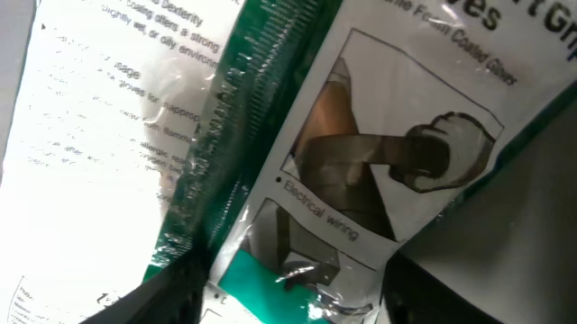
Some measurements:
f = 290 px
Camera distance of the point at <534, 16> (mm)? Tell me briefly.
=> Roughly 66 mm.
How far does the point at <534, 16> sit from the point at <303, 228> (mm)? Tell me briefly.
=> Best guess: 74 mm.
Quick check: how far is the point at <358, 176> from the point at <429, 264> (mm)? Tell me briefly.
=> Somewhere around 43 mm.
Measure how far the point at <247, 251> and the point at <475, 279> are from each other. In mm, please. Tell me briefly.
=> Just about 73 mm.
The point at <303, 228> is how far from the camera (mm)? Tell me briefly.
=> I'd say 81 mm.
How far is the point at <475, 279> from me, looking through this camera (mm)? Tell me briefly.
=> The depth is 93 mm.
depth of the point at <370, 279>
In mm, please. Tell me briefly.
=> Approximately 84 mm.
